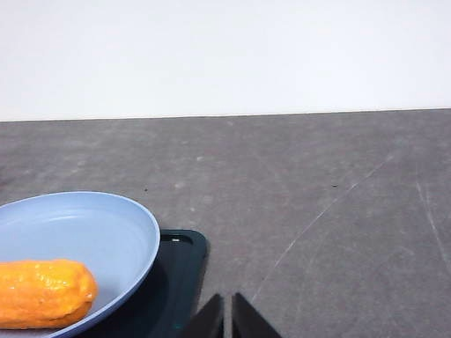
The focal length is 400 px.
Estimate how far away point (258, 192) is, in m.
0.46
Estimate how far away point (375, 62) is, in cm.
66.4
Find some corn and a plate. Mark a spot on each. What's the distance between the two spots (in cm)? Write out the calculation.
Corn: pixel (27, 294), depth ≈ 25.7 cm
Plate: pixel (104, 231), depth ≈ 38.0 cm
Gap across the image ≈ 3.6 cm
Depth gap = 38.0 − 25.7 = 12.3 cm
Distance = √(gap across the image² + depth gap²) = √(3.6² + 12.3²) = 12.8 cm
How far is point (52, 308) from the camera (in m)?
0.26
